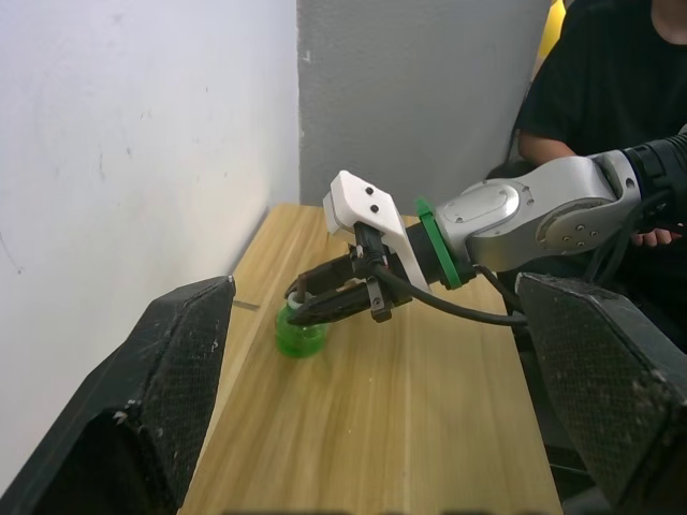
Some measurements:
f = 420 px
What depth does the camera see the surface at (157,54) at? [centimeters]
28.9
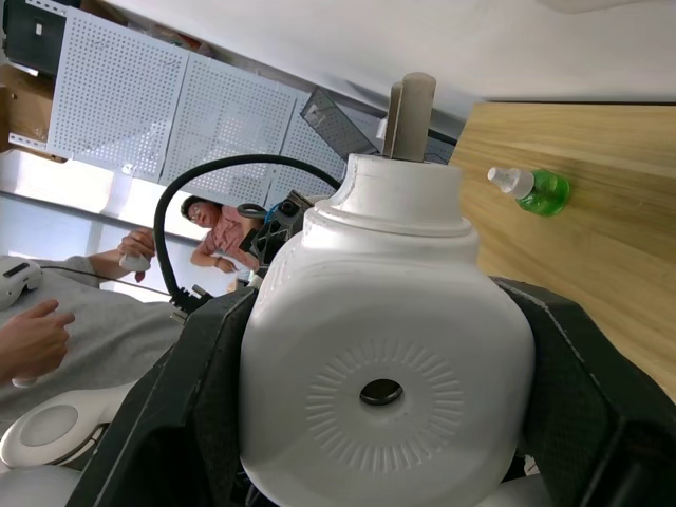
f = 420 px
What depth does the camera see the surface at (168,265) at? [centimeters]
22.0
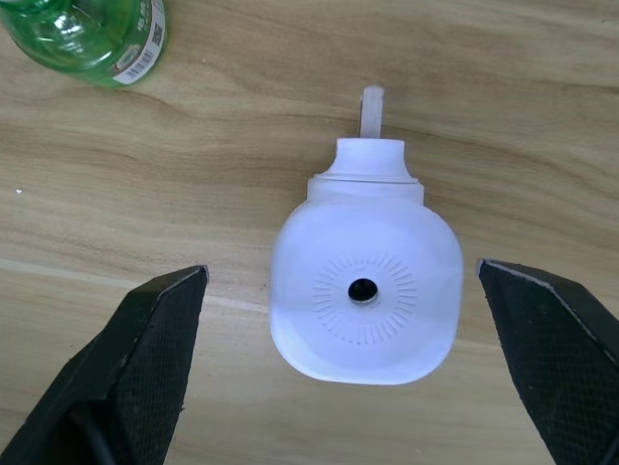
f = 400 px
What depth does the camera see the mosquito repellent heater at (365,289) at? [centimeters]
10.0
